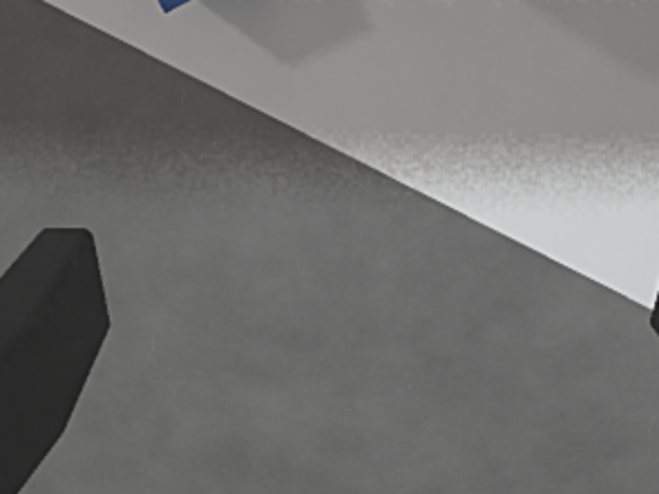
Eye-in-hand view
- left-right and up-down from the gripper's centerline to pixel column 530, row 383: 118 mm right; 221 mm down.
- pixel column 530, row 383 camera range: 371 mm.
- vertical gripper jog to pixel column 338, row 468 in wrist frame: 294 mm down.
